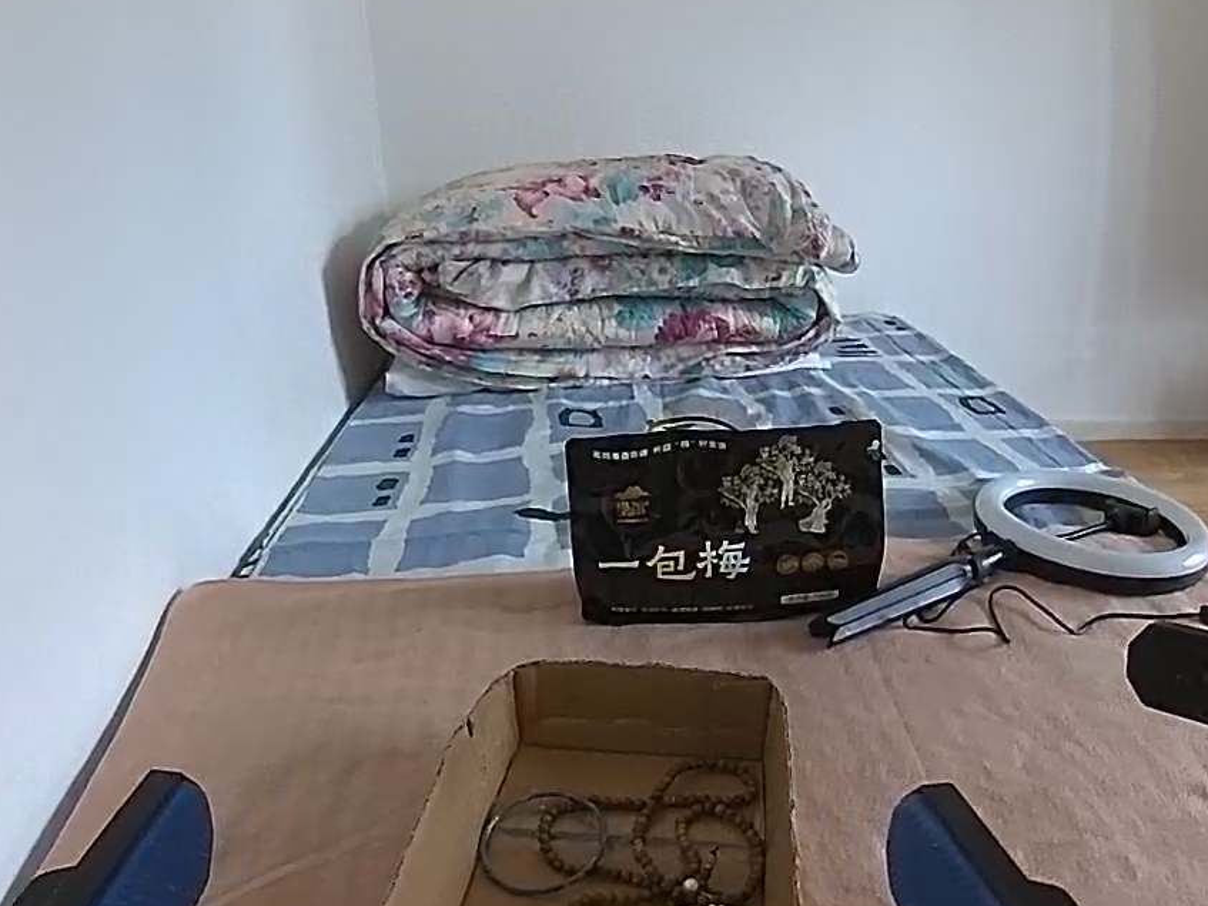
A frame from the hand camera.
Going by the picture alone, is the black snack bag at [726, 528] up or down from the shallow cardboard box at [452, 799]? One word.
up
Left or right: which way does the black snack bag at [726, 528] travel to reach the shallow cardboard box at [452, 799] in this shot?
left
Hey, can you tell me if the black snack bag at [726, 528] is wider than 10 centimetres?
yes
